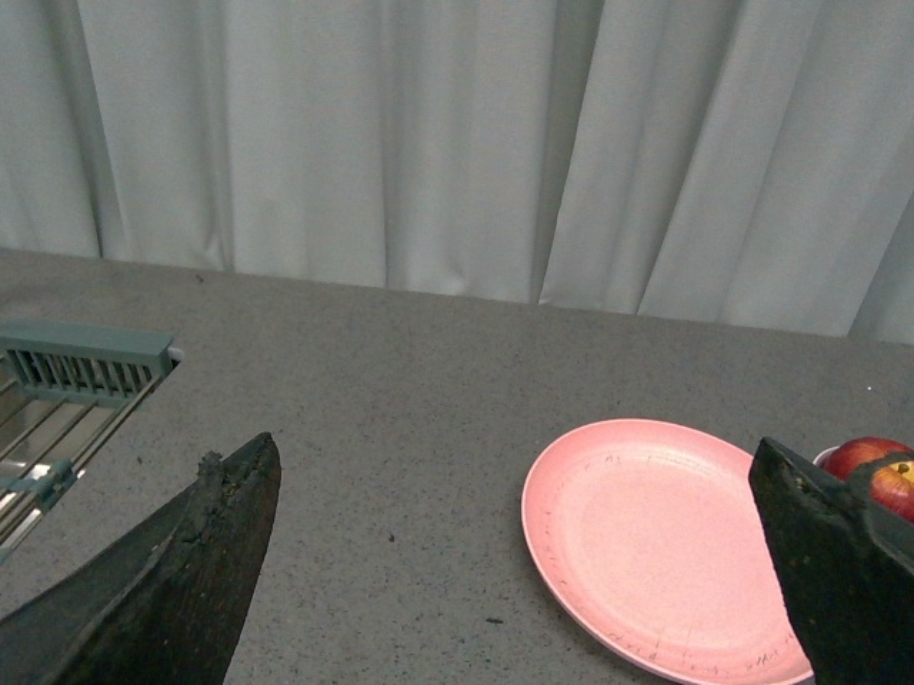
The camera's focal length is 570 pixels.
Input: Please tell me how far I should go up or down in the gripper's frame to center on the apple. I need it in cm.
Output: down: 21.5 centimetres
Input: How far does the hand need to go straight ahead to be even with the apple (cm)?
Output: 22.4 centimetres
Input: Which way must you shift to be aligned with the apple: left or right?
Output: right
